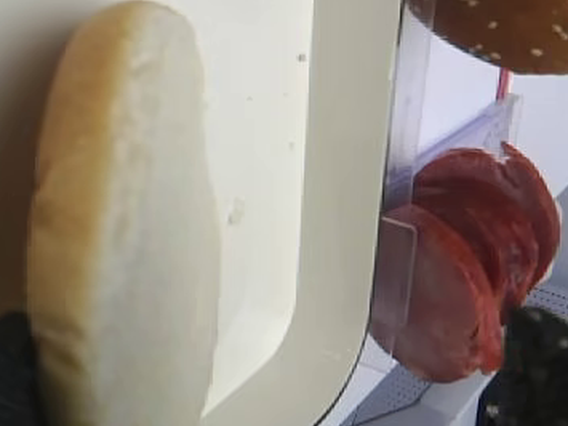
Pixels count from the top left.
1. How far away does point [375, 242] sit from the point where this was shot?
Close to 254 mm.
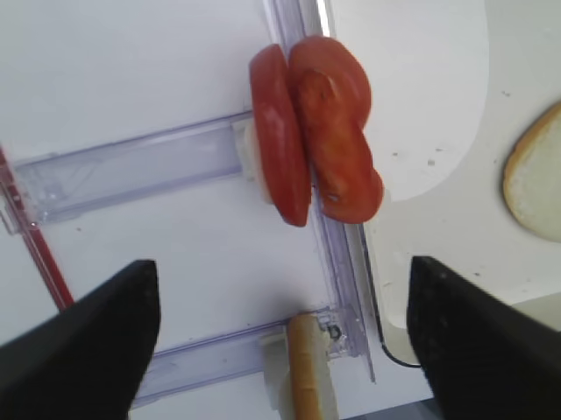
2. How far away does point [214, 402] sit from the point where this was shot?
Close to 304 mm.
